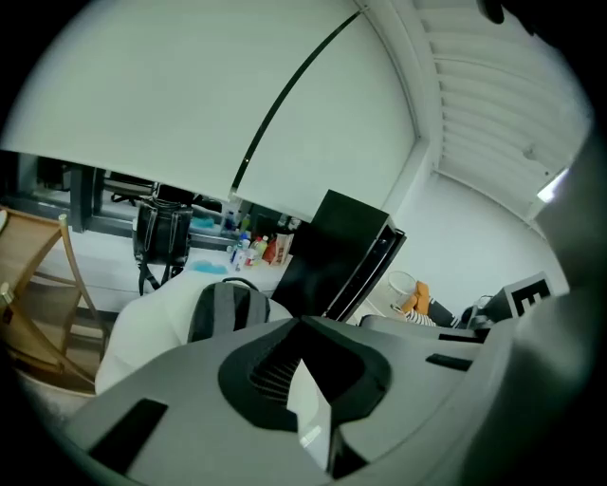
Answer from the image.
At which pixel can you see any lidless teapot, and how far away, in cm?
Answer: Not visible.
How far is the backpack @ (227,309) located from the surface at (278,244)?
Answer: 64.0 centimeters.
